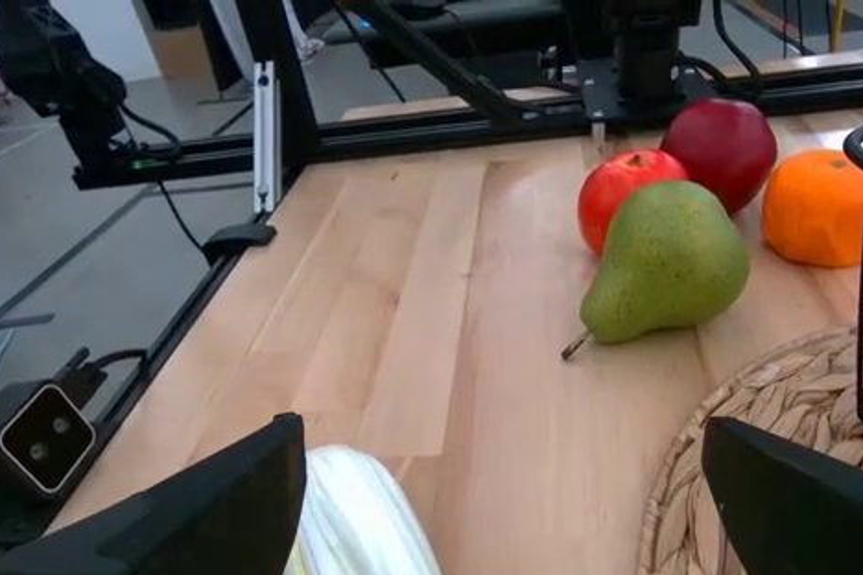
### lateral/vertical alignment correction for the pale stalk at x=364, y=551
[a] left 2 in / down 3 in
[b] left 2 in / up 3 in
[c] right 2 in / up 3 in
[d] right 2 in / down 3 in
a

### Along the gripper's pointing direction, would the pale stalk at x=364, y=551 lie beyond a 1.4 in advance?
[a] Yes
[b] No
a

